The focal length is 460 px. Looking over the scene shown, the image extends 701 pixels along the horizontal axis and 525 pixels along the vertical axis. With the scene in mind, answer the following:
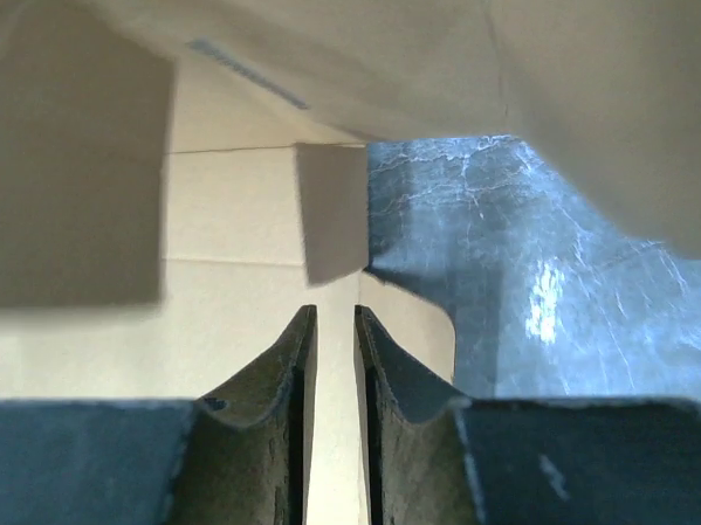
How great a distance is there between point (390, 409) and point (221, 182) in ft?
0.686

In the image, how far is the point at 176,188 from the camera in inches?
10.25

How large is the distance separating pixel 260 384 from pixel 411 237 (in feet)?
0.493

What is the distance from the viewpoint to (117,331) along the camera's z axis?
0.287m

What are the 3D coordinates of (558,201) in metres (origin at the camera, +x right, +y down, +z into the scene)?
(0.091, -0.027, 0.202)

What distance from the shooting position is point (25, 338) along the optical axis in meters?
0.314

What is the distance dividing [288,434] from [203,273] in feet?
0.676

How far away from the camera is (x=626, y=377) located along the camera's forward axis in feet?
0.662

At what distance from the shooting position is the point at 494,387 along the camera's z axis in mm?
220

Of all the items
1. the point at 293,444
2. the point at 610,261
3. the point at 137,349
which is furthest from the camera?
the point at 137,349

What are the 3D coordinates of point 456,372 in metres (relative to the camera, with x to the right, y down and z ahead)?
(0.052, 0.054, 0.225)

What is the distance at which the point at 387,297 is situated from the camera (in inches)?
9.07

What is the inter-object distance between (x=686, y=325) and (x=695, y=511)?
201 mm

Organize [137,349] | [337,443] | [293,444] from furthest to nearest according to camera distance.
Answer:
[137,349]
[337,443]
[293,444]

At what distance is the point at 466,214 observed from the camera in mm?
214

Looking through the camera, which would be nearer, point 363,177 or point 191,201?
point 363,177

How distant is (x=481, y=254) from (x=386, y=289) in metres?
0.049

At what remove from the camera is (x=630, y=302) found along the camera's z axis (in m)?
0.198

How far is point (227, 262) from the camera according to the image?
25.6 cm

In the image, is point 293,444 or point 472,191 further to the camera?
point 472,191

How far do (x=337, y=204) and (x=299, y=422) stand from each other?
129 mm

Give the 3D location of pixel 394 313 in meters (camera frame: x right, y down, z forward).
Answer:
(0.022, 0.026, 0.230)
